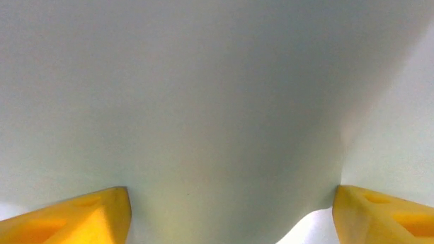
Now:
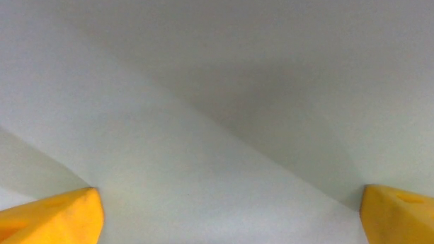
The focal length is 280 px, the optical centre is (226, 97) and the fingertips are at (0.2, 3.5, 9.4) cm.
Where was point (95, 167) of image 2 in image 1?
[122, 164]
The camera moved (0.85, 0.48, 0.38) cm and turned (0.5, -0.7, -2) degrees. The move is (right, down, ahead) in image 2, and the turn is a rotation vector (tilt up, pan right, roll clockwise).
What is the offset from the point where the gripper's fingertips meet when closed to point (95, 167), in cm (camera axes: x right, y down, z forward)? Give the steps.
In image 1: (122, 164)
Lens distortion: small
Without the rotation = (122, 164) rotated by (-0.5, 0.7, 2) degrees = (123, 163)
Shift in x = 123 - 95 = 28 px
Pixels from centre = 123 - 226 = -103 px
Depth = (focal length * move right - pixels from centre * move ahead) / shift = (280 * 0.85 - (-103) * 0.38) / 28 = (238 - (-39.14)) / 28 = 277.14 / 28 = 9.9 cm
Right of the camera = (x - centre x) * depth / focal length = (95 - 226) * 9.9 / 280 = -4.6 cm
Down from the camera = (y - centre y) * depth / focal length = (167 - 97) * 9.9 / 280 = 2.5 cm
Offset = (right, down, depth) - fingertips = (-4.6, 2.5, 9.9) - (0.2, 3.5, 9.4) = (-4.8, -1.0, 0.5) cm
Between the fingers? maybe
